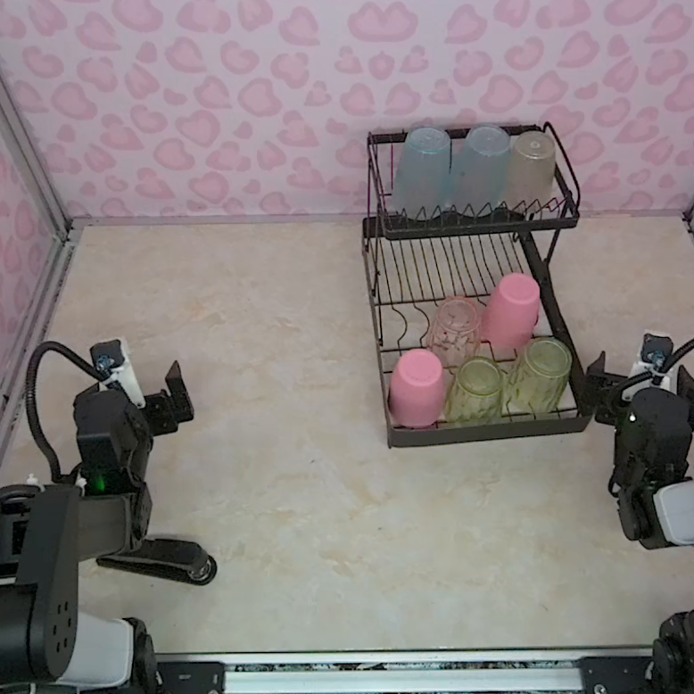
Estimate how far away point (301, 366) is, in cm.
103.3
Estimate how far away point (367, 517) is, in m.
0.885
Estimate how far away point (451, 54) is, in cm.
102.3
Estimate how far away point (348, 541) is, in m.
0.863
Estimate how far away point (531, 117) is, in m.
1.102
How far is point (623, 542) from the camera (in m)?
0.865
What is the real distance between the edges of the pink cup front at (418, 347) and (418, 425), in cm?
11.6
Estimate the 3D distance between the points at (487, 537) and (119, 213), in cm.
85.3
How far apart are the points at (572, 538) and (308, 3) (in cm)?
81.8
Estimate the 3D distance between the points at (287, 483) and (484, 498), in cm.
26.8
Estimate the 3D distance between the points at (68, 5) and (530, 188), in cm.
70.7
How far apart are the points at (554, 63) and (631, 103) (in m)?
0.161
